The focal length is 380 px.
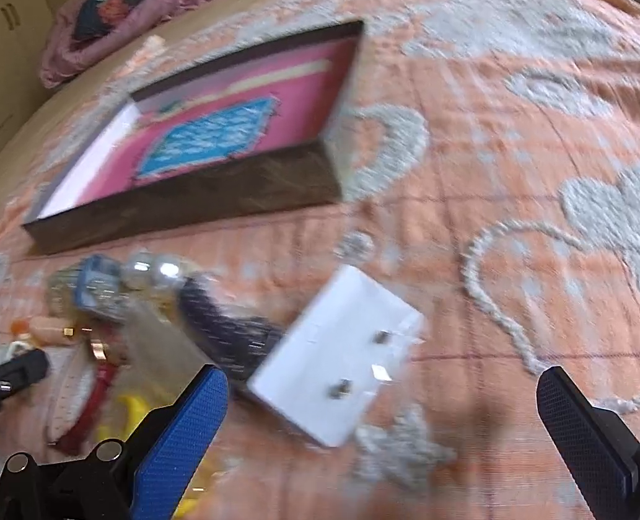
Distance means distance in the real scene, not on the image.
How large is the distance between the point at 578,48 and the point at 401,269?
0.960ft

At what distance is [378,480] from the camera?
0.381 feet

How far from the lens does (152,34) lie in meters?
1.125

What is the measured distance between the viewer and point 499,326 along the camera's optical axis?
13.2 cm

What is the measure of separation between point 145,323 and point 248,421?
0.072 meters

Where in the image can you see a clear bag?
[158, 346]

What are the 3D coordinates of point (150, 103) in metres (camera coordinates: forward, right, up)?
(0.411, -0.217, 0.190)

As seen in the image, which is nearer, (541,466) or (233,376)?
(541,466)

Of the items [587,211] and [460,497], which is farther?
[587,211]

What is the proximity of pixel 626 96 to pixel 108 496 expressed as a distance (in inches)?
13.27

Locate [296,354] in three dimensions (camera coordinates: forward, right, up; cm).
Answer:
(14.0, -0.9, -3.5)

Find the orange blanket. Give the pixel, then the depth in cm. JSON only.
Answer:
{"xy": [603, 118], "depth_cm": 18.4}

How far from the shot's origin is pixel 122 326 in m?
0.191

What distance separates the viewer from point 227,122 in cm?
30.8

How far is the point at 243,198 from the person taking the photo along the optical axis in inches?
8.29

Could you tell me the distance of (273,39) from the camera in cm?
34.2

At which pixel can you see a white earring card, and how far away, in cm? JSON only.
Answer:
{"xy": [342, 353], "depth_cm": 13.9}

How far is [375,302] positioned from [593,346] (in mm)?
89

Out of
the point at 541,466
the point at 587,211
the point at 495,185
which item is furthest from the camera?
the point at 495,185

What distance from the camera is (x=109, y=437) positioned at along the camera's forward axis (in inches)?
6.23
